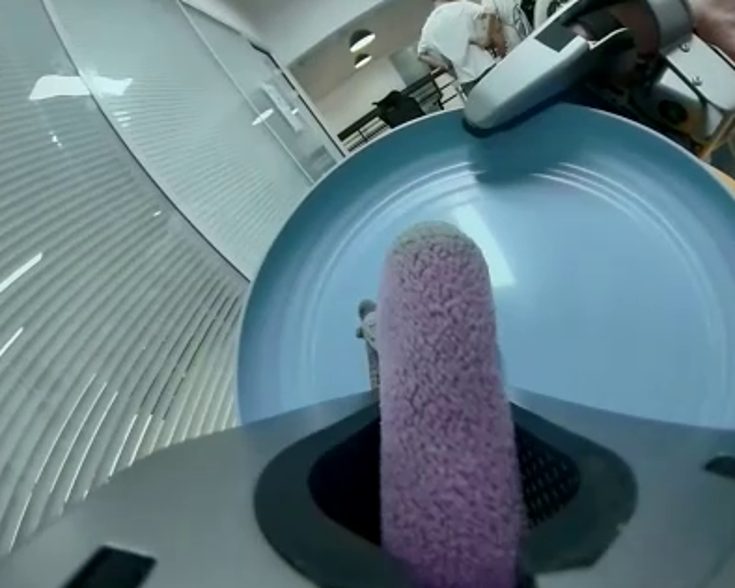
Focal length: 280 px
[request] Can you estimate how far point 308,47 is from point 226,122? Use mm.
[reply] 2815 mm.
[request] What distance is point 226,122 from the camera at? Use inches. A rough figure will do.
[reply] 45 in.
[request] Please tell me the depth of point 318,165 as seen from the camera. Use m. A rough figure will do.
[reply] 2.13 m.
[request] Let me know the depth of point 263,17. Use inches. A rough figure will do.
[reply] 98 in.
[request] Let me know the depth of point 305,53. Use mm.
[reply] 2893 mm.
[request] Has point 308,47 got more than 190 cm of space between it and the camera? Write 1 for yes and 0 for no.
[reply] 1
